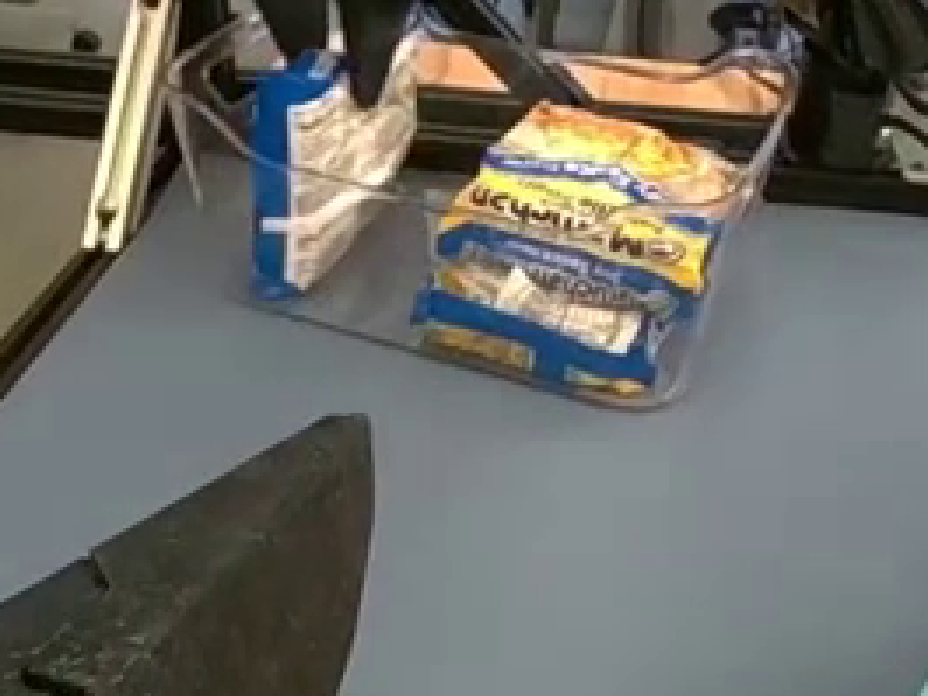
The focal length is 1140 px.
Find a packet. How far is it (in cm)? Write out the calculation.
Position in the image: (327, 148)
Opposite edges: (332, 54), (332, 264)
Span in pixels = 264 - 54 = 210 px
Real span ≈ 9.6 cm
Distance = focal length * real span / span in pixels = 1140 * 9.6 / 210 = 52.1 cm
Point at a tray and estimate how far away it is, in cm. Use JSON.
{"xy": [625, 368], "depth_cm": 47.2}
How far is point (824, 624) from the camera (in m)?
0.393
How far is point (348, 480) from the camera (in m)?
0.096
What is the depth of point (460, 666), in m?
0.368
